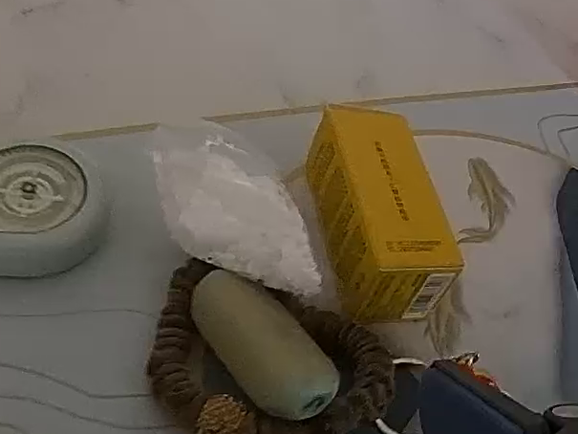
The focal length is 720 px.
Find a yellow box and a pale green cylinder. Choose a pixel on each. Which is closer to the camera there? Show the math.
Yellow box: pixel (381, 210), depth ≈ 22.0 cm
Pale green cylinder: pixel (264, 345), depth ≈ 19.3 cm
Comparison: 19.3 < 22.0
Closer: pale green cylinder
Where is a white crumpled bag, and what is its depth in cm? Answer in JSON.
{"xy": [233, 206], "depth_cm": 21.6}
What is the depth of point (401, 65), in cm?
33.1
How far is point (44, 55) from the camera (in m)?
0.297
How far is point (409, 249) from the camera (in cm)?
21.1
